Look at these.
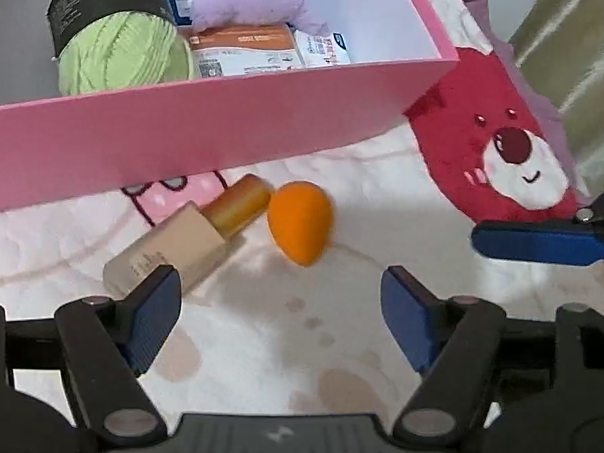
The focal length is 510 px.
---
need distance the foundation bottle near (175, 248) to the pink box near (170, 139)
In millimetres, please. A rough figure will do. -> 59 millimeters
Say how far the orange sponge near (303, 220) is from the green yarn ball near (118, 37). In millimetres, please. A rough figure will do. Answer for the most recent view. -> 149 millimeters
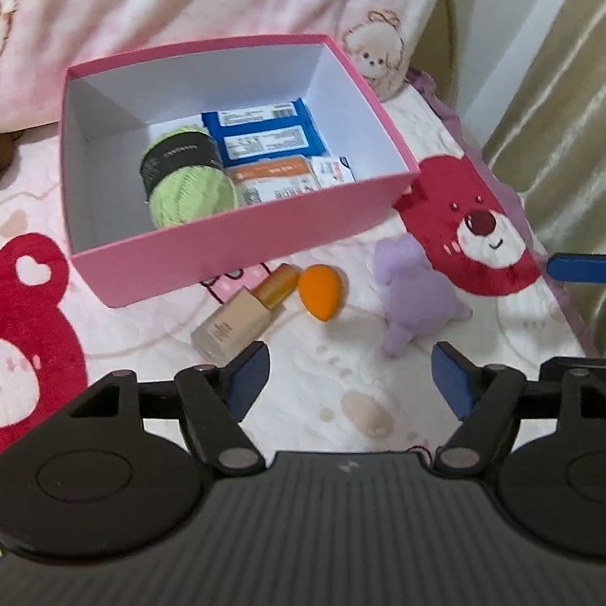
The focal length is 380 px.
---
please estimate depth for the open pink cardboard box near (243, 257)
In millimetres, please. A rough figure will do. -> 318 millimeters
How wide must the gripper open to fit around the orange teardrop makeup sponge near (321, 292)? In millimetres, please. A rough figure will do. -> 44 millimeters
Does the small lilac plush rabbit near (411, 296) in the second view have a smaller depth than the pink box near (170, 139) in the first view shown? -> No
